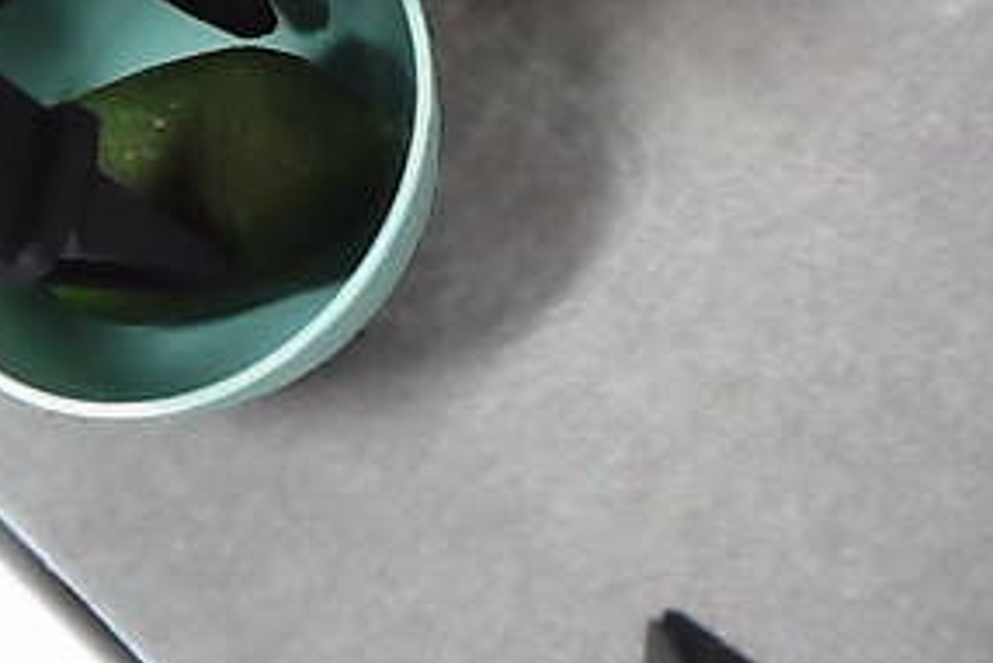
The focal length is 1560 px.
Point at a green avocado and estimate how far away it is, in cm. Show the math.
Position in the image: (248, 144)
Edge pixels: (227, 50), (227, 310)
Apparent size = 310 - 50 = 260 px
Physical size ≈ 5.5 cm
Depth = focal length * physical size / apparent size = 1560 * 5.5 / 260 = 33.0 cm
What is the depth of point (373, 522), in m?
0.331
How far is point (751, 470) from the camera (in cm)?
30.6
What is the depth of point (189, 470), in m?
0.348
